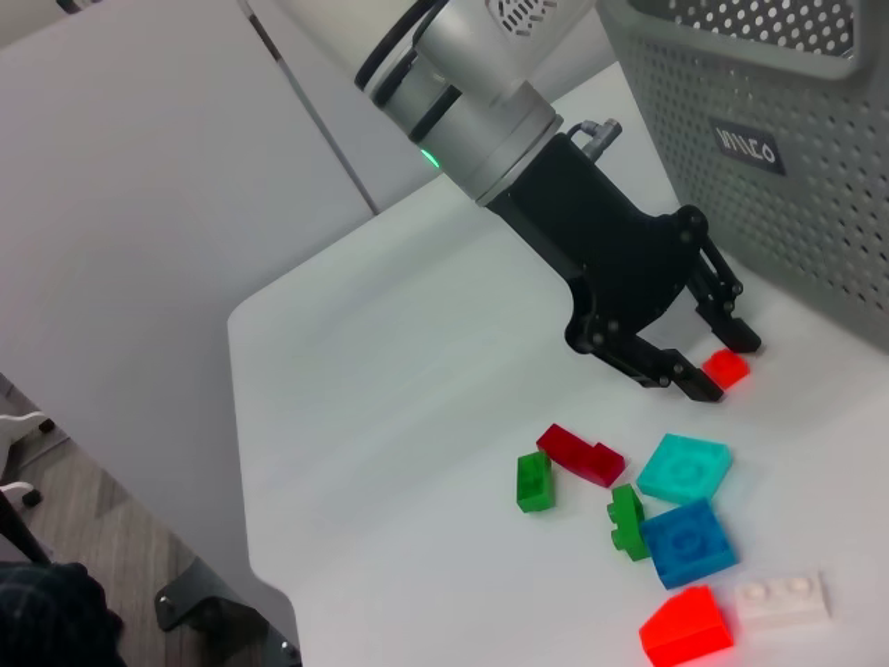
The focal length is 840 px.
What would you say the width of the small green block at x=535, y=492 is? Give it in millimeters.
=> The width across the small green block at x=535, y=492 works out to 18 mm.
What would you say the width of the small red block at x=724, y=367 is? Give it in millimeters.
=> The width across the small red block at x=724, y=367 works out to 18 mm.
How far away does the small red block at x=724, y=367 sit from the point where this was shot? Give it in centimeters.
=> Seen from the camera, the small red block at x=724, y=367 lies at a depth of 43.0 cm.
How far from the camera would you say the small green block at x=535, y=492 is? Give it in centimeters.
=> Along the camera's viewing axis, the small green block at x=535, y=492 is 42.2 cm out.
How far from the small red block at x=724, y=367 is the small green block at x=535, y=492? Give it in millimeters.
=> The direct distance between the small green block at x=535, y=492 and the small red block at x=724, y=367 works out to 115 mm.
